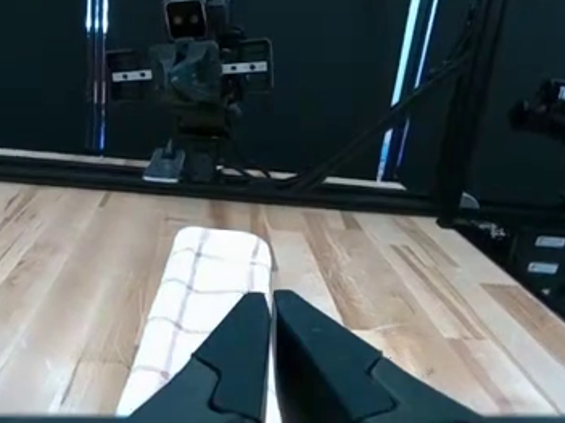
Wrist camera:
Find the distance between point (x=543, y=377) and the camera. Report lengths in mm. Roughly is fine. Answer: 453 millimeters
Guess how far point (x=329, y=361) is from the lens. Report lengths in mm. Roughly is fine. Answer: 74 millimeters
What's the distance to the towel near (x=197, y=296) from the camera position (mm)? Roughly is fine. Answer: 469 millimeters
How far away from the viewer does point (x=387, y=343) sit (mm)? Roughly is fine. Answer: 465 millimeters
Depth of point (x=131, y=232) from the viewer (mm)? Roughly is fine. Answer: 622 millimeters
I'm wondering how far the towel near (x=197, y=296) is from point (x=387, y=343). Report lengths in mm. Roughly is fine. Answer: 173 millimeters
